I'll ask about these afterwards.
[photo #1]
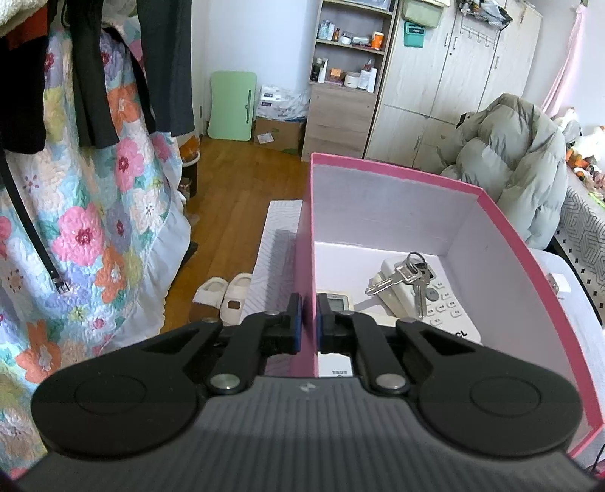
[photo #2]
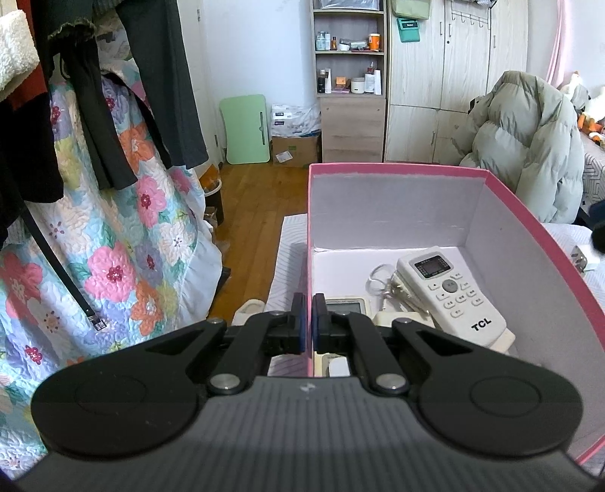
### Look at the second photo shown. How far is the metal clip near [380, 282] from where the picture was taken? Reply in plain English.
I'd estimate 28.8 cm.

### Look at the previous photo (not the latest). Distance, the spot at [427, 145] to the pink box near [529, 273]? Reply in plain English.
approx 193.8 cm

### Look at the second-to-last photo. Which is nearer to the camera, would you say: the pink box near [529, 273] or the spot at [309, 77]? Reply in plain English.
the pink box near [529, 273]

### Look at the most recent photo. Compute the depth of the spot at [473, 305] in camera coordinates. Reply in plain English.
21.4 cm from the camera.

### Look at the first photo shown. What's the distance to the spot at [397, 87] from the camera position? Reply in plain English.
Approximately 163.6 cm.

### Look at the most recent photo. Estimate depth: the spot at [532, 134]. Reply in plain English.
The camera is 68.9 cm from the spot at [532, 134].

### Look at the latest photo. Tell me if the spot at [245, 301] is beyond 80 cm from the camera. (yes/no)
yes

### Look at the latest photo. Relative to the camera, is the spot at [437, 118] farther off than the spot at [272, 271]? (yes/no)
yes

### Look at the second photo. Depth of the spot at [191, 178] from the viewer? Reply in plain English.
Around 103.2 cm.

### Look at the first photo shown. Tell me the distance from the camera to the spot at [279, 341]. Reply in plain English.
Depth: 9.4 cm.

